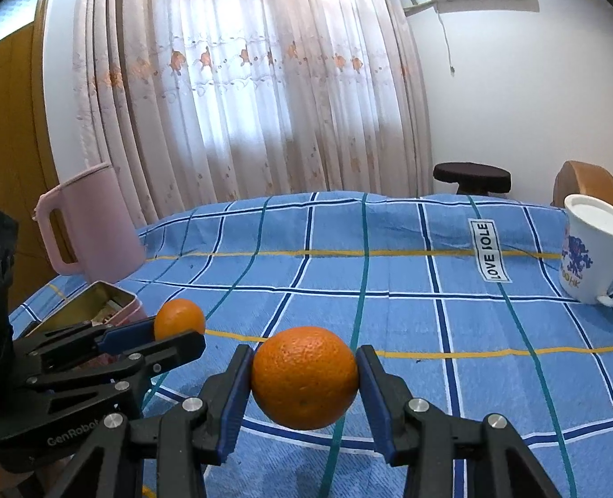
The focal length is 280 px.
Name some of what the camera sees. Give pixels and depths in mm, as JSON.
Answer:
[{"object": "checked blue cloth", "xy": [412, 322], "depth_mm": 221}]

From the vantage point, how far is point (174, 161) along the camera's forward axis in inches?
39.55

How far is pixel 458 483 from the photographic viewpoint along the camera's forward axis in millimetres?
90

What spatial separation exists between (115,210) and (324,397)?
0.489m

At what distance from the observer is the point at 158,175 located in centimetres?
97.1

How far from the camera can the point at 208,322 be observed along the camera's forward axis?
0.264m

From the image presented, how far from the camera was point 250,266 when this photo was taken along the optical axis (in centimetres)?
36.4

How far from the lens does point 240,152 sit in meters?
1.228

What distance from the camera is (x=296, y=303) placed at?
27.4 cm

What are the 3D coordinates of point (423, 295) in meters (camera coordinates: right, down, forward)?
(0.115, 0.044, 0.251)

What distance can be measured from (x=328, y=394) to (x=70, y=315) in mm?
383

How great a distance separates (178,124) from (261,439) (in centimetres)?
117.5

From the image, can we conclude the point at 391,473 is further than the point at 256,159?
No

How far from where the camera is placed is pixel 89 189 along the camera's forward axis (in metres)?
0.359

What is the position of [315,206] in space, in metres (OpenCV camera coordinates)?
(0.012, -0.060, 0.391)

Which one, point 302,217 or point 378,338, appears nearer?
point 378,338

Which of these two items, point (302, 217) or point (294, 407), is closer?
point (294, 407)

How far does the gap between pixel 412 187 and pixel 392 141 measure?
45.2cm
